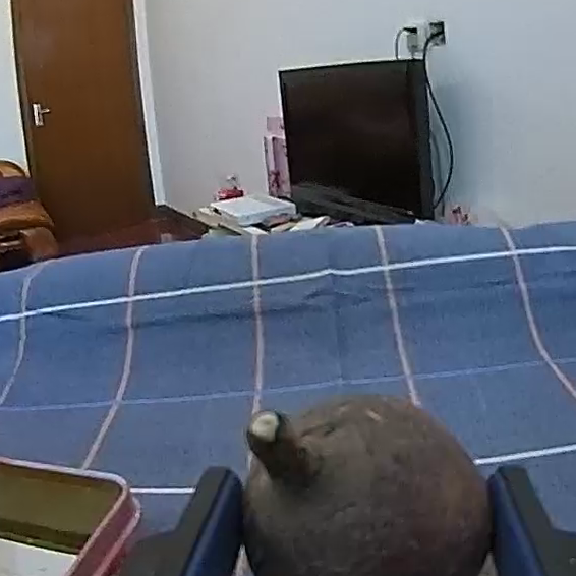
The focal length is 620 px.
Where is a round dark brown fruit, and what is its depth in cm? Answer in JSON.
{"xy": [371, 524], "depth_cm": 9.7}
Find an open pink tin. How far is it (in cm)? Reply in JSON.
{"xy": [15, 478], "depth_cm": 22.3}
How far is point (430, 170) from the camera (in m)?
1.64
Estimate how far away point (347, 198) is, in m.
1.96
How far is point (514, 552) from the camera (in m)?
0.10
